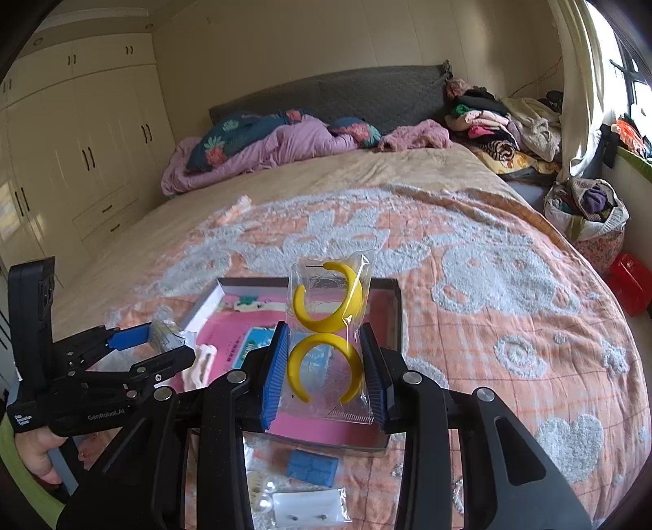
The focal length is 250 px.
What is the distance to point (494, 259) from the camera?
0.37m

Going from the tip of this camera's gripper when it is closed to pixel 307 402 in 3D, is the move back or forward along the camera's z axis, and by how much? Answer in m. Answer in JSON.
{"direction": "back", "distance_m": 0.020}

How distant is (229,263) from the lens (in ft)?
1.69

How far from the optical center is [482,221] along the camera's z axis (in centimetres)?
48.6

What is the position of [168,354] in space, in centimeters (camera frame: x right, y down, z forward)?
(-11.2, 6.3, 14.7)

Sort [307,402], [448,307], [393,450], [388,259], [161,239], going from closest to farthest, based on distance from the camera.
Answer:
[307,402] → [393,450] → [448,307] → [388,259] → [161,239]

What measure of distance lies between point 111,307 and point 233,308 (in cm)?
41.0

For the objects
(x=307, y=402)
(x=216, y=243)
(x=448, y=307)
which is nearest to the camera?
(x=307, y=402)

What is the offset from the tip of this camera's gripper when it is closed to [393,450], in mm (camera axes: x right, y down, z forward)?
(64, 135, 53)

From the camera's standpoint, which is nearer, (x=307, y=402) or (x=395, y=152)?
(x=307, y=402)

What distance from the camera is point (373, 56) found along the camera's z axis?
4.900 ft

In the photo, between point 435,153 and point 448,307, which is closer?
point 448,307

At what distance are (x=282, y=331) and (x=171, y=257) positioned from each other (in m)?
0.67

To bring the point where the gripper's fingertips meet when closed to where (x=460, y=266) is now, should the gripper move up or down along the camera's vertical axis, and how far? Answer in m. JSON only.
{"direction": "up", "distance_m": 0.039}

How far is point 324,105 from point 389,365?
6.758 ft

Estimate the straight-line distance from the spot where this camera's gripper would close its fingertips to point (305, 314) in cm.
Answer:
2.1

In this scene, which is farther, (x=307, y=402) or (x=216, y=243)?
(x=216, y=243)

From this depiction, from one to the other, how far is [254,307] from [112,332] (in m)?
0.24

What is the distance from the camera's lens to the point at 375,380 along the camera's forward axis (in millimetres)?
80

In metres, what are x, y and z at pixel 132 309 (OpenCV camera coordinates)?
(-0.410, 0.089, 0.415)

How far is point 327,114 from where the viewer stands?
170.3 centimetres

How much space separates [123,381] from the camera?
0.347 feet

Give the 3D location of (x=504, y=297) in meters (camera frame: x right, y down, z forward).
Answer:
(0.268, 0.044, 0.299)

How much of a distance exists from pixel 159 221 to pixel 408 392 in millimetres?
1342

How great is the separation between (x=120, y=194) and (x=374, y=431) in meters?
2.65

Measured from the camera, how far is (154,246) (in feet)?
2.51

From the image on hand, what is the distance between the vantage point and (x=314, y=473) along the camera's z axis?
16.5 cm
